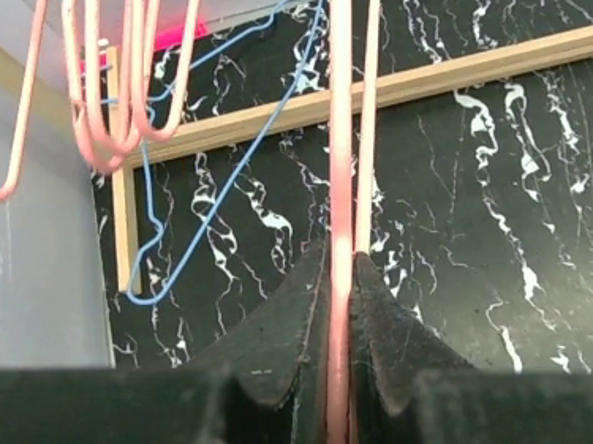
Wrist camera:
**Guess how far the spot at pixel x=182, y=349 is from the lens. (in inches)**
Looks like 23.1 inches.

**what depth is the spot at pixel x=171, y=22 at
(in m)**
I'd estimate 0.694 metres.

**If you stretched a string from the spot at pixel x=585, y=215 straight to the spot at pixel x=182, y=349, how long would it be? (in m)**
About 0.385 metres apart.

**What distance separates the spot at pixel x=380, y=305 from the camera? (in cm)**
The spot at pixel x=380, y=305 sits about 10.4 centimetres away.

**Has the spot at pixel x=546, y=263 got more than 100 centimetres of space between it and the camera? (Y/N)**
N.

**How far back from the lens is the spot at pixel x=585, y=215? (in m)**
It's about 0.536 metres away.

